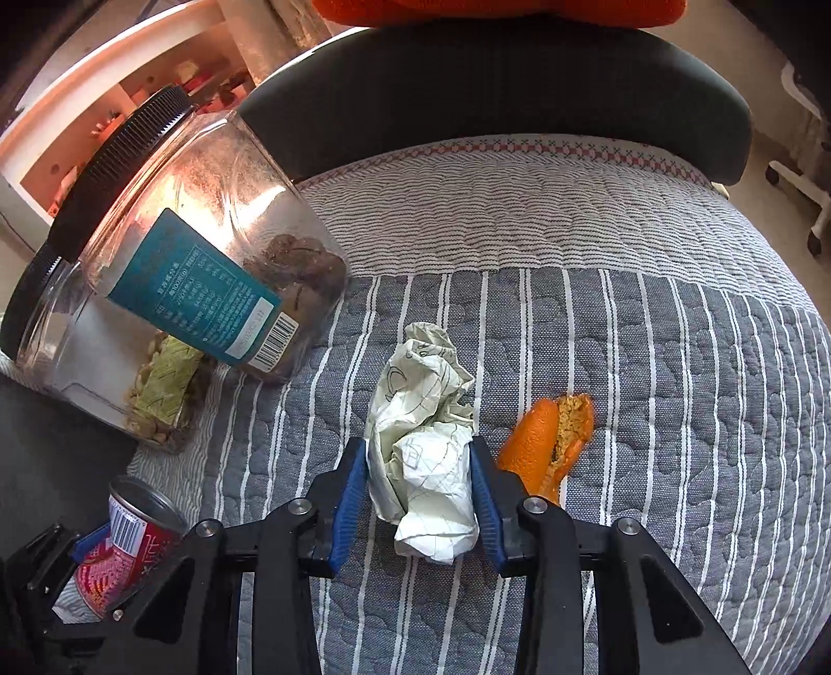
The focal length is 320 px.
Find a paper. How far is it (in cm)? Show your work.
Pixel: (419, 430)
Edges: (367, 445), (469, 442)
Apparent size = sqrt((469 - 367)**2 + (445 - 442)**2) = 102 px
Actual size ~ 3.9 cm
Depth = focal length * actual size / apparent size = 320 * 3.9 / 102 = 12.2 cm
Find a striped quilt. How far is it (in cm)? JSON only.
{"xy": [572, 263], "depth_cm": 15.1}
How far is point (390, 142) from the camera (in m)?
0.239
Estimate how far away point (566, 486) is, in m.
0.123
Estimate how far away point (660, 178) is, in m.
0.161
